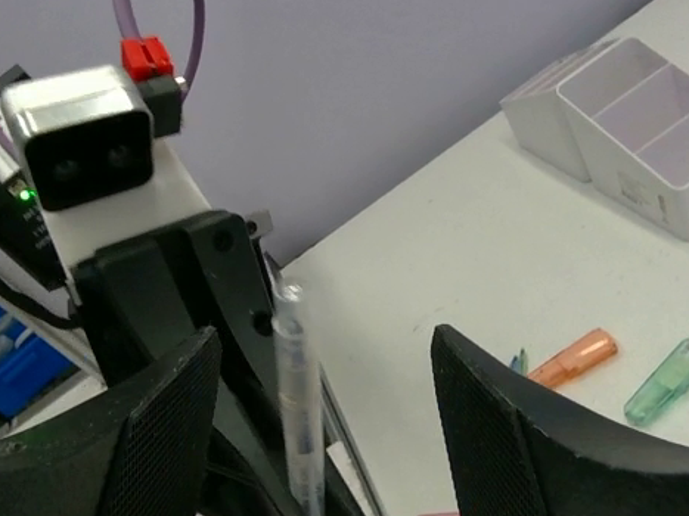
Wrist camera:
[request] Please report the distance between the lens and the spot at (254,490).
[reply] 17.3 centimetres
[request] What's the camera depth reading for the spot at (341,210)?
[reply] 90.0 centimetres
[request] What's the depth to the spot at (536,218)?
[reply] 66.4 centimetres
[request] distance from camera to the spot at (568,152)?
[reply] 64.1 centimetres
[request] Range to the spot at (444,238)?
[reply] 72.4 centimetres
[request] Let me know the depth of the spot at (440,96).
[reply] 86.3 centimetres
